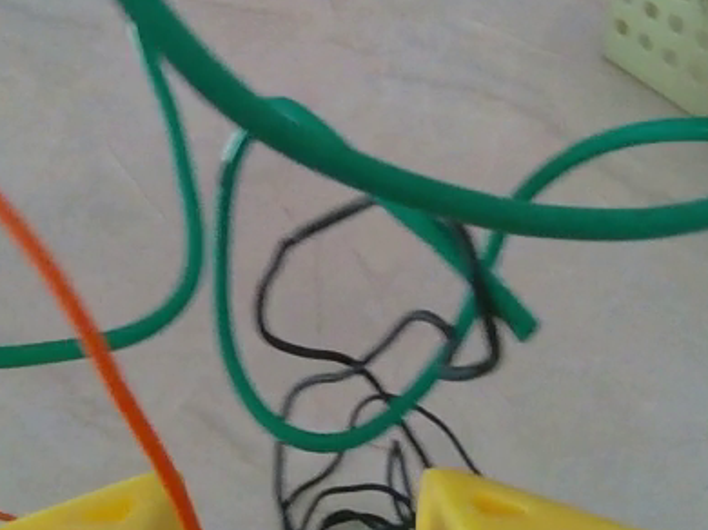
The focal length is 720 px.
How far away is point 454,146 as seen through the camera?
12.56 inches

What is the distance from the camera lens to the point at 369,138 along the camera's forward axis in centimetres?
32.9

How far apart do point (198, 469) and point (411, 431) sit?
0.228 ft

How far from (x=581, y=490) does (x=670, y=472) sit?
2.6cm

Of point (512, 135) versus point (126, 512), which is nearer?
point (126, 512)

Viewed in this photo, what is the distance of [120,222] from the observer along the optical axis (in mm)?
310

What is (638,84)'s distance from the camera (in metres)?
0.332

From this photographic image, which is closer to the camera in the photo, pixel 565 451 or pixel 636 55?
pixel 565 451

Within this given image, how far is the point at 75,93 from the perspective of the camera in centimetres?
38.3

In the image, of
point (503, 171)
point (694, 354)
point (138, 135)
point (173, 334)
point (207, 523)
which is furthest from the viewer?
point (138, 135)

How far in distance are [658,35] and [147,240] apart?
0.231m

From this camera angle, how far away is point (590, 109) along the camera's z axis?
12.77 inches

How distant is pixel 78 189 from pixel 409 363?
0.182 m

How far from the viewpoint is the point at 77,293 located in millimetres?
285

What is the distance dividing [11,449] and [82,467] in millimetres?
29

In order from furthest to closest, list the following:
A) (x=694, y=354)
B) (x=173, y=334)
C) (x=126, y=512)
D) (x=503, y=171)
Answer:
(x=503, y=171) > (x=173, y=334) > (x=694, y=354) > (x=126, y=512)

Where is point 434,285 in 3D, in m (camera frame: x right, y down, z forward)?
(0.029, 0.008, 0.269)

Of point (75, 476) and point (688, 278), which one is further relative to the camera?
point (688, 278)

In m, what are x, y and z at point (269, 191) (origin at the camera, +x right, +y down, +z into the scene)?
(-0.037, -0.032, 0.312)

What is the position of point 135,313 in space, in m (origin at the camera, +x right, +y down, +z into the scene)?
(-0.086, 0.019, 0.275)

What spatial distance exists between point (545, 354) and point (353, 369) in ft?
0.211

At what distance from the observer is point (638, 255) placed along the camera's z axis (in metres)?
0.269

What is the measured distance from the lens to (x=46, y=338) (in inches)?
10.62
